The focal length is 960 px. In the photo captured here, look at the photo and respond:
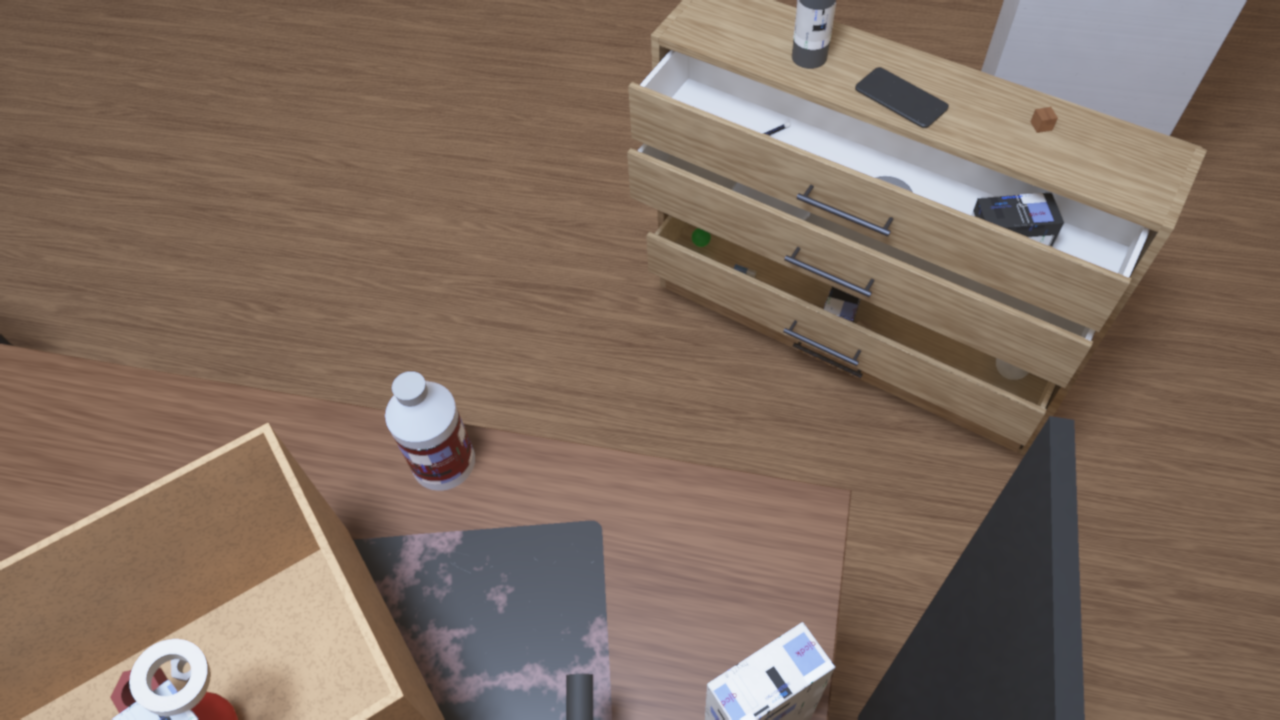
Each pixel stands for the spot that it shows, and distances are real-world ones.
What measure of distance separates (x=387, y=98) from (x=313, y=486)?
2.00 meters

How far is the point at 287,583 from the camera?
3.078 feet

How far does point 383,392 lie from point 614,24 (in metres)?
1.32

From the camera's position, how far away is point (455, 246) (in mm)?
2341

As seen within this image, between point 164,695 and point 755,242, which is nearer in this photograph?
point 164,695

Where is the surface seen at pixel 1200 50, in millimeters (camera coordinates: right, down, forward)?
(1011, -558, 1733)

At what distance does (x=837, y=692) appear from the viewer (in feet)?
5.68

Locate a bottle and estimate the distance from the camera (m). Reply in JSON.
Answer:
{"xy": [429, 432], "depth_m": 0.900}

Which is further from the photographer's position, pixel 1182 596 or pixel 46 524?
pixel 1182 596

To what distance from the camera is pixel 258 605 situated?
3.042 feet

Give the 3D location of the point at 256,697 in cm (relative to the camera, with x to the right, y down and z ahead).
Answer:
(-35.1, 30.9, 87.9)

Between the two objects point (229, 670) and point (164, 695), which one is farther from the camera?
point (229, 670)

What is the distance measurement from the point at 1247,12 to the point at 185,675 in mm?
3064

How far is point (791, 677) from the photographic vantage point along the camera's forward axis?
712mm

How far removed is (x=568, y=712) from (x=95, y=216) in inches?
88.33

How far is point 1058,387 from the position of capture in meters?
1.81

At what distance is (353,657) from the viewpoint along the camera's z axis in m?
0.90

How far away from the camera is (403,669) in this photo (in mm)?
758
